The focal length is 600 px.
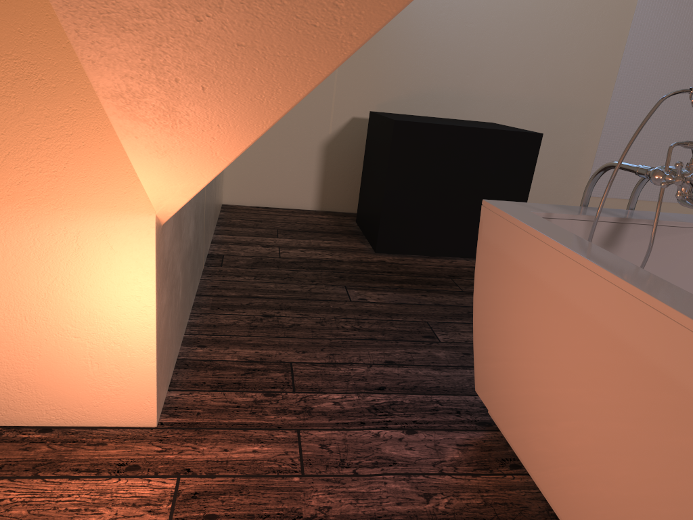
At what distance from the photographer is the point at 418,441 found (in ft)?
5.64

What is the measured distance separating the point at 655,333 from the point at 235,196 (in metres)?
3.76

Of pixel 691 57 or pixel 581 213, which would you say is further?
pixel 691 57

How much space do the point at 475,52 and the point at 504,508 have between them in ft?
11.9

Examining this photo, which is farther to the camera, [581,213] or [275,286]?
[275,286]

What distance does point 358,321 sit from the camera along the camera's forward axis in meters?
2.51

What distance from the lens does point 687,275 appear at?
5.77 feet

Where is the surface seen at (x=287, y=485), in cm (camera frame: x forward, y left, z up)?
(149, 15, -50)

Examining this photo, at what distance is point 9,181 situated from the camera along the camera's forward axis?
4.43ft

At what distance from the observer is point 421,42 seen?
167 inches

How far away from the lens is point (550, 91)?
14.6ft

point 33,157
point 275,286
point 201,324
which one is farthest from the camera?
point 275,286

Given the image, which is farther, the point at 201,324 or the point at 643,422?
the point at 201,324

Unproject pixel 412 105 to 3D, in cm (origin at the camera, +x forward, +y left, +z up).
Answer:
(437, -48, 130)

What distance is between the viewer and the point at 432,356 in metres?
2.26

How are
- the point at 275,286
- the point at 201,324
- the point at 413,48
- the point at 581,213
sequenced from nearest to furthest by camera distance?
the point at 581,213
the point at 201,324
the point at 275,286
the point at 413,48

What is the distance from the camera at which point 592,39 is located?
4.37 m

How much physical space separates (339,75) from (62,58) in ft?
10.4

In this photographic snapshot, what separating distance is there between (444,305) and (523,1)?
265 cm

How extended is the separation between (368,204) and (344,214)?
0.67m

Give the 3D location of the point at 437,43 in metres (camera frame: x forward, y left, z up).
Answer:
(4.24, -0.64, 1.70)

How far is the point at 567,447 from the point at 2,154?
1.39m

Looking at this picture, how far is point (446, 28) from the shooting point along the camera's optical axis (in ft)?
13.8
